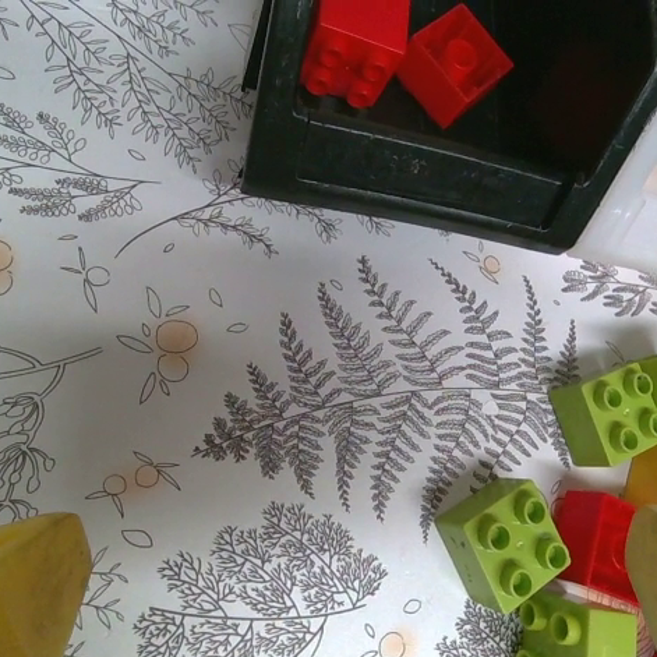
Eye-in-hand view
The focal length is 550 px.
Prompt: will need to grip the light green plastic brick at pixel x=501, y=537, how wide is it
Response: 3.5 cm or so.

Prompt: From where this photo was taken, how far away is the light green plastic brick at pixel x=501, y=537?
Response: It's about 17.3 cm away.

